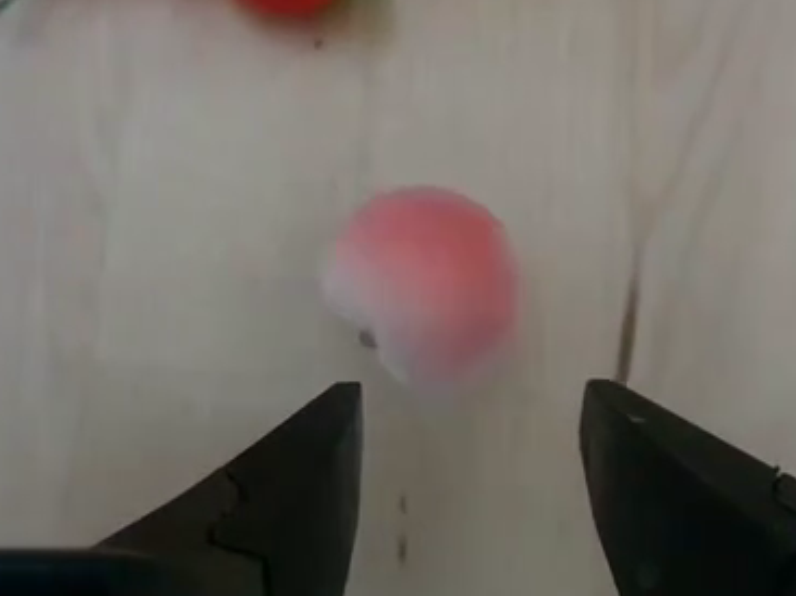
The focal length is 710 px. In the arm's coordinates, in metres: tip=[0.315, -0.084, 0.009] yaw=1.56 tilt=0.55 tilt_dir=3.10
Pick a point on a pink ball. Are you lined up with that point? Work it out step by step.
Pink ball: at (421, 282)
Where the gripper would land: (447, 418)
Gap right in the image ~ -0.006 m
Gap up in the image ~ 0.018 m
Image right, in the arm's axes = (cos(yaw), sin(yaw)) = (cos(1.56), sin(1.56)) = (0.011, 1.000)
Image up, in the arm's axes = (-sin(yaw), cos(yaw)) = (-1.000, 0.011)
Move = gap right * image right + gap up * image up = -0.006 * (0.011, 1.000) + 0.018 * (-1.000, 0.011) = (-0.018, -0.006) m
Goal = tip + move = (0.315, -0.084) + (-0.018, -0.006) = (0.297, -0.090) m
Length of the move = sqrt((-0.018)**2 + (-0.006)**2) = 0.019 m
Lined up (within 0.02 m)? 0.019 < 0.02, so yes
